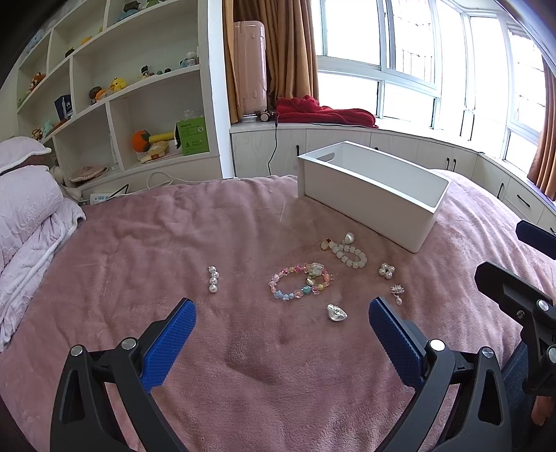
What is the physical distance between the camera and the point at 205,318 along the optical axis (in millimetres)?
255

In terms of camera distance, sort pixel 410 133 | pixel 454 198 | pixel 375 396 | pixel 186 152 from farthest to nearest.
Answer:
pixel 410 133, pixel 186 152, pixel 454 198, pixel 375 396

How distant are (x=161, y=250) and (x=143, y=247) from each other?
0.052 metres

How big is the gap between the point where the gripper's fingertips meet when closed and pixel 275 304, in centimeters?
15.2

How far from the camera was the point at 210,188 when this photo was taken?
1.762 feet

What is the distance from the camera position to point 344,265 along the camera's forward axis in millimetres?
322

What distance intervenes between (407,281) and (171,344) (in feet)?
1.033

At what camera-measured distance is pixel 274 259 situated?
13.27 inches

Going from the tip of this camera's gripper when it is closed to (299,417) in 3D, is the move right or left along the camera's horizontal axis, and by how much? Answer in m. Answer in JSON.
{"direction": "right", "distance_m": 0.020}

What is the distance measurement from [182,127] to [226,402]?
696 mm

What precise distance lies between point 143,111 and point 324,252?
2.688 feet

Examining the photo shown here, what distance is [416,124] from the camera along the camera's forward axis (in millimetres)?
1397

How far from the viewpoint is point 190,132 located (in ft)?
1.868

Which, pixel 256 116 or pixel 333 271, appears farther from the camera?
pixel 256 116

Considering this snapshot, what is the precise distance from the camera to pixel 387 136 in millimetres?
947

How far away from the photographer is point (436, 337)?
0.647 ft

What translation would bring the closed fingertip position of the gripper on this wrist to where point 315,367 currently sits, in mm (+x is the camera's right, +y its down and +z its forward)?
(39, 107, 74)

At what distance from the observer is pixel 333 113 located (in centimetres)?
92.9

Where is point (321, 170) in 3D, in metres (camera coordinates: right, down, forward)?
(0.082, -0.138, 0.404)

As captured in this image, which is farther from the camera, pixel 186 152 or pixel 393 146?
pixel 393 146

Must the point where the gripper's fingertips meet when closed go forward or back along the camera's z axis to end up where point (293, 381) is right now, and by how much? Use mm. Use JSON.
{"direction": "forward", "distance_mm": 62}

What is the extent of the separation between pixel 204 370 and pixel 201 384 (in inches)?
0.74

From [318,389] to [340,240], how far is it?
24.9 cm

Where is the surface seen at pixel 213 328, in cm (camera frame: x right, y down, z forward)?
(-8.5, 11.3, 24.5)

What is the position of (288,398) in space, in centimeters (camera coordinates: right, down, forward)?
(0.9, 16.5, 17.7)

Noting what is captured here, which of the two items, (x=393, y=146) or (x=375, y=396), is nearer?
(x=375, y=396)

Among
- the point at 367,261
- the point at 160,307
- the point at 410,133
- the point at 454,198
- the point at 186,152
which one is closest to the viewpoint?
the point at 160,307
